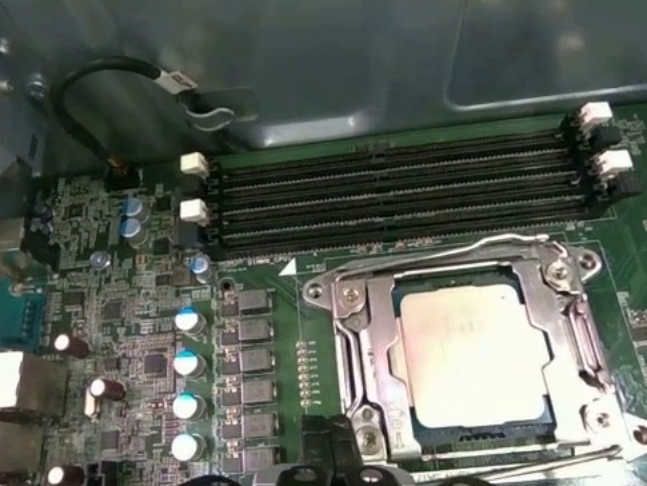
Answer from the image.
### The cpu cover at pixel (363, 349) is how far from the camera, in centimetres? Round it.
17 centimetres.

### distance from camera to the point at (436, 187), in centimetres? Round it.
20 centimetres.

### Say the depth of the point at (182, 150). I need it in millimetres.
210 millimetres.

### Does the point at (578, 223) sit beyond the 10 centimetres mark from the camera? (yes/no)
Yes.

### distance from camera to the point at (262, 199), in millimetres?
200 millimetres.

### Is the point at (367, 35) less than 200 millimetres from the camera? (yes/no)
Yes.

